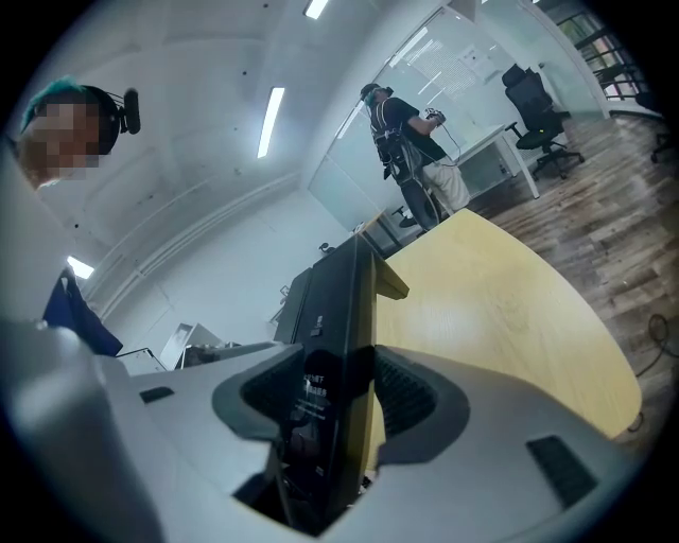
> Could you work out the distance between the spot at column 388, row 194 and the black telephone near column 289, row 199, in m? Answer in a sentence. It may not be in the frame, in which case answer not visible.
not visible
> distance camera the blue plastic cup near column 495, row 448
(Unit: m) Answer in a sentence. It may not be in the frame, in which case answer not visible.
not visible
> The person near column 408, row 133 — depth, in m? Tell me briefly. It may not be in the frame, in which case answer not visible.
0.86 meters.
